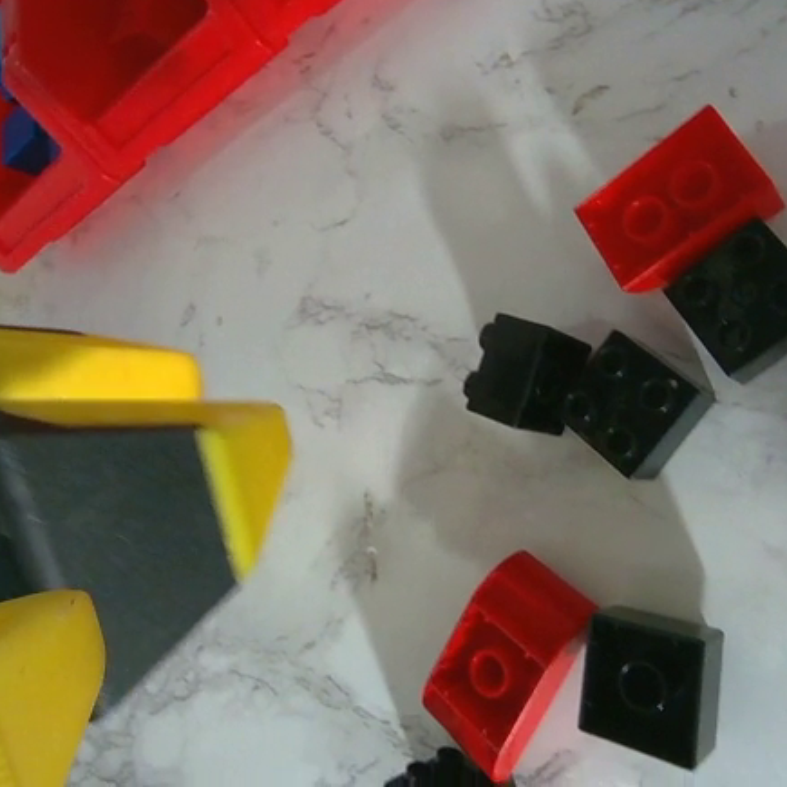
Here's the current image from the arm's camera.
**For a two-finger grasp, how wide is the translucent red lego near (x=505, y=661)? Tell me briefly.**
For the translucent red lego near (x=505, y=661), the width is 3.5 centimetres.

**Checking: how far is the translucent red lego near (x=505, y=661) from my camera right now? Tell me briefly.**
The range from the camera to the translucent red lego near (x=505, y=661) is 20.9 centimetres.

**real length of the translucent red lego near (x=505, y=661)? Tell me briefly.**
The actual length of the translucent red lego near (x=505, y=661) is close to 5.8 centimetres.

